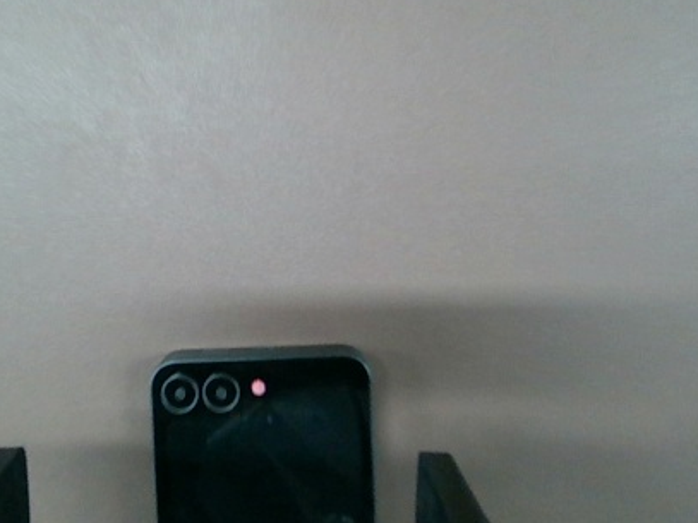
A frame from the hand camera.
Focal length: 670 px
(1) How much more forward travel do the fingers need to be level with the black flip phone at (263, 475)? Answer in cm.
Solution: 4.7cm
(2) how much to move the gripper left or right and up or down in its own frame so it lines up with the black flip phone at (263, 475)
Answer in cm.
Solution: right: 0.8cm / down: 2.6cm
